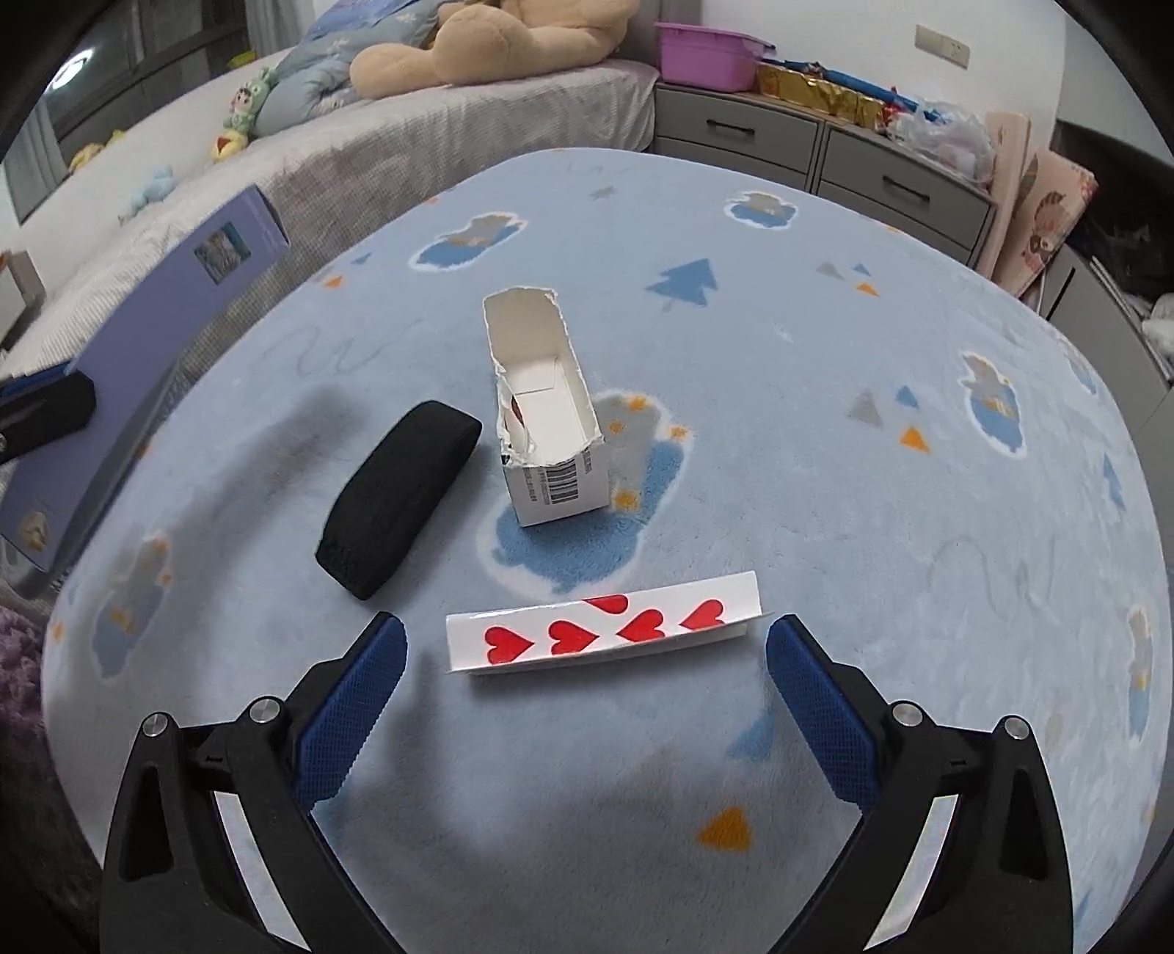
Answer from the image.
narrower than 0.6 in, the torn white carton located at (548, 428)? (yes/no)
No.

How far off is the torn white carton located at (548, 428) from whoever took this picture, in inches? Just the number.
4.8

